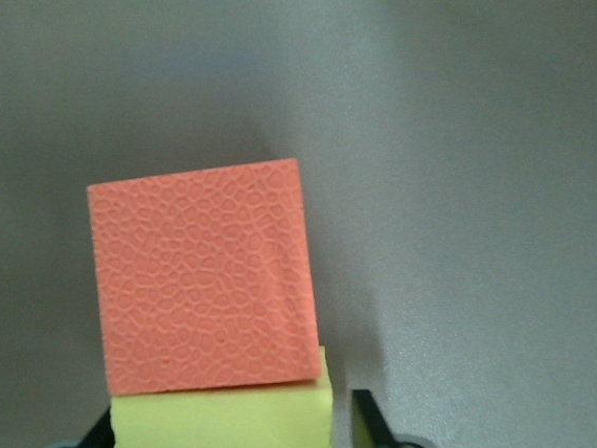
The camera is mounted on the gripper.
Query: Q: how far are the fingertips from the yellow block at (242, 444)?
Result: 5.8 centimeters.
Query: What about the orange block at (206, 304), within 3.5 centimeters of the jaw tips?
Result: Nope.
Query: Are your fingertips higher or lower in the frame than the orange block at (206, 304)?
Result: Lower.
